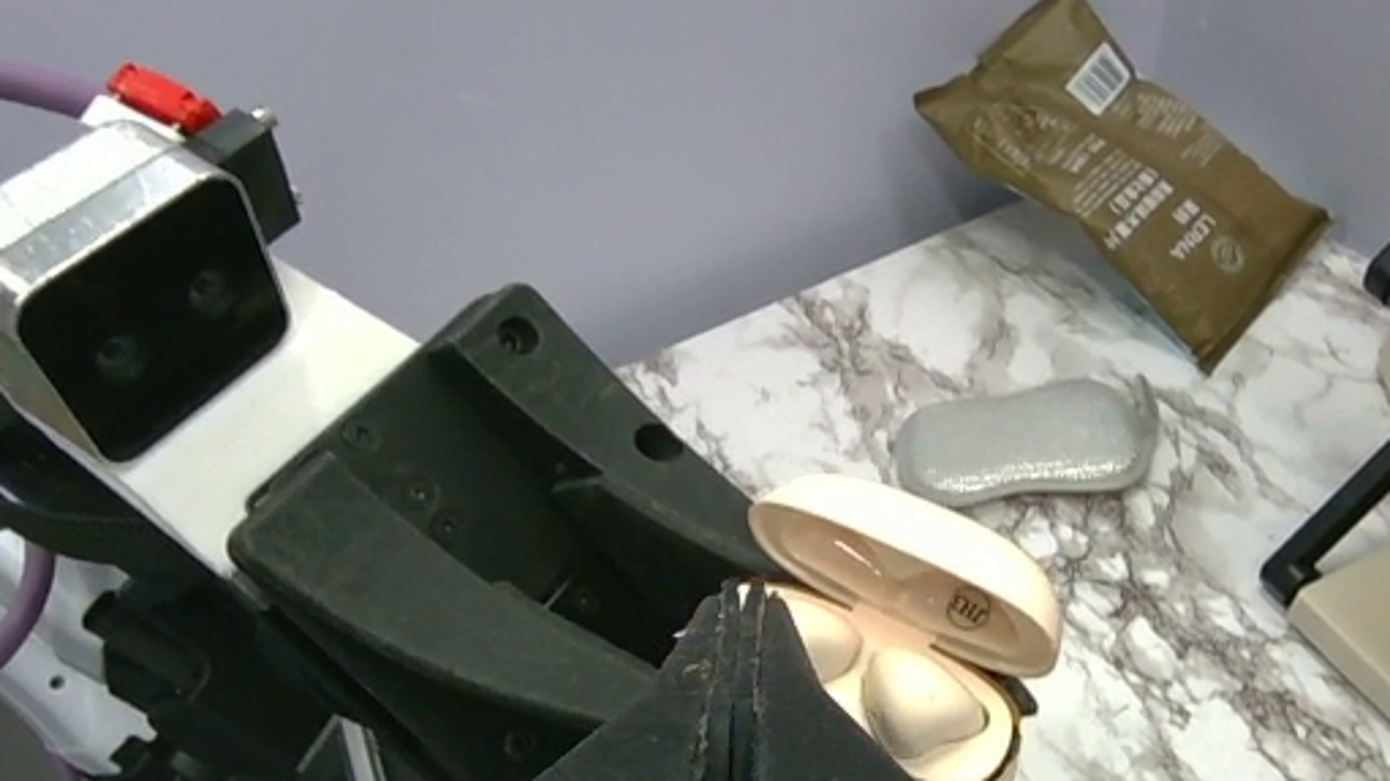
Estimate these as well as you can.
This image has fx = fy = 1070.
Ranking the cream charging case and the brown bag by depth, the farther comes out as the brown bag.
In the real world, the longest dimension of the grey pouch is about 163 mm.
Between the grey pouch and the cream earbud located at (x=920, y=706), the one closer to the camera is the cream earbud.
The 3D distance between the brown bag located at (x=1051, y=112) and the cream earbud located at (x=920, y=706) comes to 694 mm.
